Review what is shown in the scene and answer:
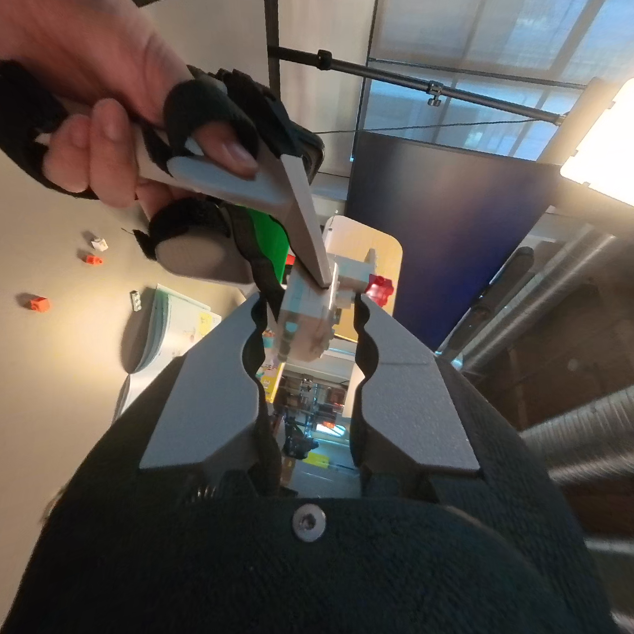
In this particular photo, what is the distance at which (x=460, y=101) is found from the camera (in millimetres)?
2378

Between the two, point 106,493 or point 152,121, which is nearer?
point 106,493

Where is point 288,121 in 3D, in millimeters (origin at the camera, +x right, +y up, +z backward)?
(-14, 93, -140)

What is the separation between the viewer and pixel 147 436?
6.8 centimetres

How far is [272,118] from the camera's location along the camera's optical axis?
137 millimetres

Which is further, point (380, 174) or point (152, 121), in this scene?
point (380, 174)

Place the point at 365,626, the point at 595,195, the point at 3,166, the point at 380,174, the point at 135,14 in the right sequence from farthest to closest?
the point at 380,174, the point at 595,195, the point at 3,166, the point at 135,14, the point at 365,626

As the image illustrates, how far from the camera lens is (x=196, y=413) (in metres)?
0.074

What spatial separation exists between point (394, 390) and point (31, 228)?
29.6 cm

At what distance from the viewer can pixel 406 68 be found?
2.282 metres

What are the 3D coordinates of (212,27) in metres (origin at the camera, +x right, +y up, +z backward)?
(-0.137, 0.378, -0.383)

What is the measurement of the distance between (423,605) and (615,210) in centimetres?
104.5

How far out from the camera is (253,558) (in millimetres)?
45

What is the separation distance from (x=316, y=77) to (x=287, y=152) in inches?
115.59

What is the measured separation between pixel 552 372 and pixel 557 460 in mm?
1099

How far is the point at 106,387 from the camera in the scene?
334 mm

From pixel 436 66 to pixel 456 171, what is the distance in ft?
4.863

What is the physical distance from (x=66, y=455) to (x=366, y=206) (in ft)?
5.270

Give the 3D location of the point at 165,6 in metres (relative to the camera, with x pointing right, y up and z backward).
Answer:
(-0.158, 0.322, -0.304)

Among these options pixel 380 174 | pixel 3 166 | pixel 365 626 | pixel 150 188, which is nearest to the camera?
pixel 365 626

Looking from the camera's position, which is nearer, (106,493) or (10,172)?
(106,493)

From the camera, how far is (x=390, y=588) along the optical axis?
4.2 centimetres

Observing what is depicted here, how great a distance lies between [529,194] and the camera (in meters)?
1.392
